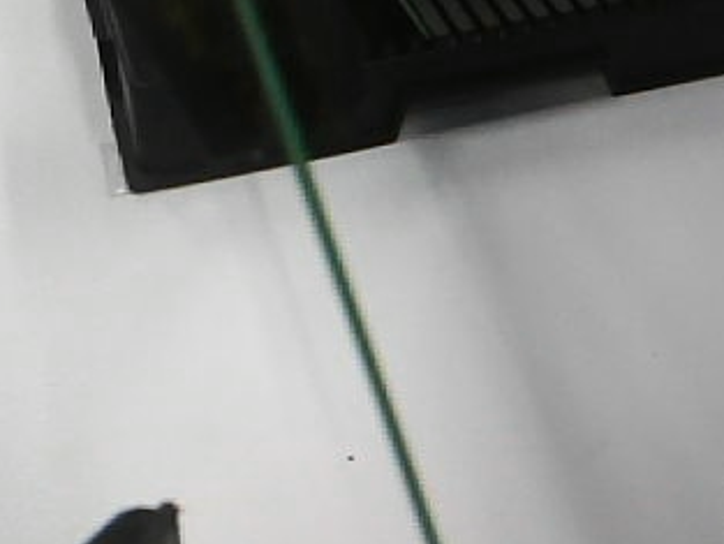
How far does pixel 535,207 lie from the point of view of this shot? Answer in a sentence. I'd say 0.383m.
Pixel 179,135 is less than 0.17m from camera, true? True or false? false
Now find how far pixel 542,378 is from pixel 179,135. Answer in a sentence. It's about 0.140m.
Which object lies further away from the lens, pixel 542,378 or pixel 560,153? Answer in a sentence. Pixel 560,153 sits farther back.
